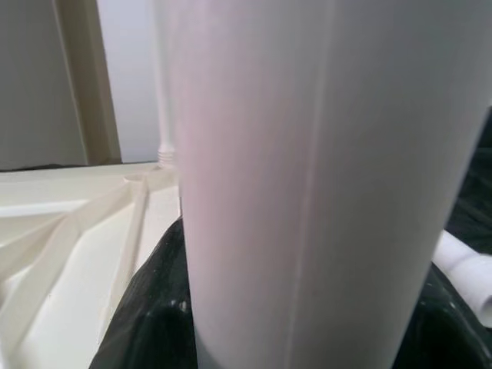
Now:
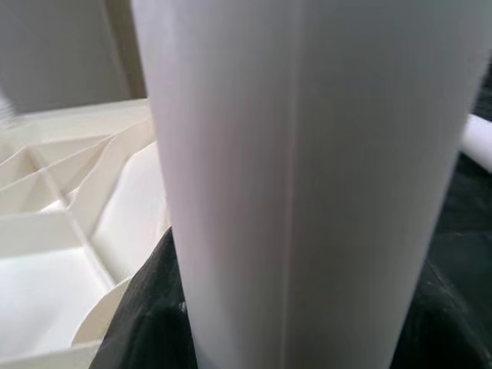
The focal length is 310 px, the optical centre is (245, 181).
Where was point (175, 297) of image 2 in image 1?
on the gripper
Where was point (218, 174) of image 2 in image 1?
out of view
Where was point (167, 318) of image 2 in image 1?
on the gripper
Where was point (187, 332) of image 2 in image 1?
on the gripper
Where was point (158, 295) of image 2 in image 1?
on the gripper
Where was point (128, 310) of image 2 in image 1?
on the gripper
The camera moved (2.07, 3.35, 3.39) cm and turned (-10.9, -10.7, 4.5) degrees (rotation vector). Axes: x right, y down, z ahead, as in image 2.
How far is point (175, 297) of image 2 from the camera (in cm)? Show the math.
In image 1: it moves with the camera, so can't triangulate
Depth by eye: about 6.0 cm
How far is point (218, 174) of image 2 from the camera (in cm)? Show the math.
In image 1: out of view, so can't triangulate
Depth by eye: about 5.2 cm
